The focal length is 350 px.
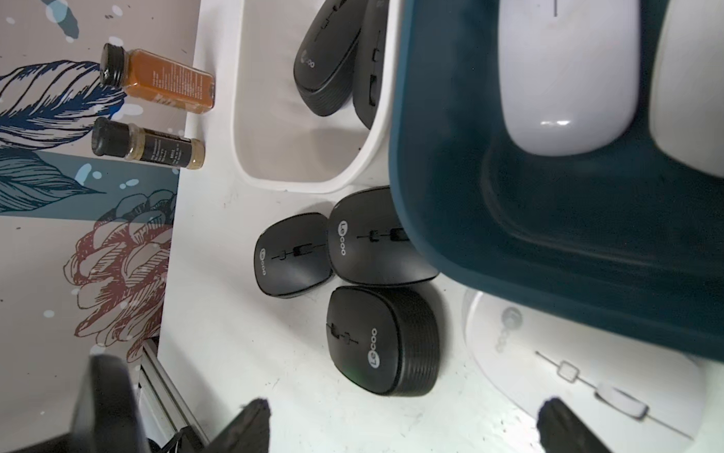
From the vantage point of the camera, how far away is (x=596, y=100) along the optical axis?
0.128 m

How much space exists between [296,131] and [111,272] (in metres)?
0.459

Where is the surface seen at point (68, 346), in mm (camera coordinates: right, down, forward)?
(-426, 164, 574)

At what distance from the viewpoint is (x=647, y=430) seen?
115 mm

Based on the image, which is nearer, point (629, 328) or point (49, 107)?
point (629, 328)

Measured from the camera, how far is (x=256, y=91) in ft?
0.899

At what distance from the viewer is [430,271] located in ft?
0.635

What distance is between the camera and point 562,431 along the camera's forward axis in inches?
3.03

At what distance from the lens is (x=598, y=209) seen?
0.141 metres

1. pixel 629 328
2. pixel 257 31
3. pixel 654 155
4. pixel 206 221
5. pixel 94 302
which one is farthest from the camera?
pixel 94 302

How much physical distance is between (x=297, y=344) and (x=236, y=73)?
0.209 metres

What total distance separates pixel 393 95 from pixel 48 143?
0.556 meters

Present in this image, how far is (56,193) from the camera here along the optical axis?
1.730 feet

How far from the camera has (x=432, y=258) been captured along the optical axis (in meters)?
0.131

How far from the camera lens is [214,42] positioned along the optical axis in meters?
0.482

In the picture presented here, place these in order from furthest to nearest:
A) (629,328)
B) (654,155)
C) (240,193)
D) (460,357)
(240,193) → (460,357) → (654,155) → (629,328)

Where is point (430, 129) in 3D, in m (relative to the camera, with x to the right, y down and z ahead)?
(0.032, -0.042, 0.156)

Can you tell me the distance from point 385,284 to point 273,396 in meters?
0.196

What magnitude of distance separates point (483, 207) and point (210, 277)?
381 millimetres

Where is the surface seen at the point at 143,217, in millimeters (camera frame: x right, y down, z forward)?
(-339, -14, 597)

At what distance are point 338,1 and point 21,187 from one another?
50.1 centimetres

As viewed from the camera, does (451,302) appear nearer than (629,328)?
No

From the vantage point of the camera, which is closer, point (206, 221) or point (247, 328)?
point (247, 328)
